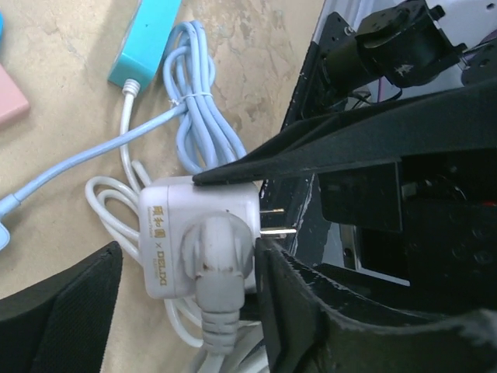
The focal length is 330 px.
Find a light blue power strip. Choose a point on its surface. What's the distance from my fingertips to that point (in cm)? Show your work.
Where the fingertips would meet: pixel (192, 244), depth ≈ 14.8 cm
Light blue power strip: pixel (151, 25), depth ≈ 27.8 cm
Ahead = object depth - fingertip depth = 27.8 - 14.8 = 13.0 cm
Right of the fingertips ≈ -4.2 cm
Down from the fingertips ≈ -16.2 cm
Total distance = sqrt(ahead^2 + right^2 + down^2) = sqrt(13.0^2 + (-4.2)^2 + (-16.2)^2) = 21.2 cm
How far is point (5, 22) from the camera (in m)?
0.264
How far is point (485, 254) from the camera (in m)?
0.127
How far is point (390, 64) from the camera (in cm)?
36.1
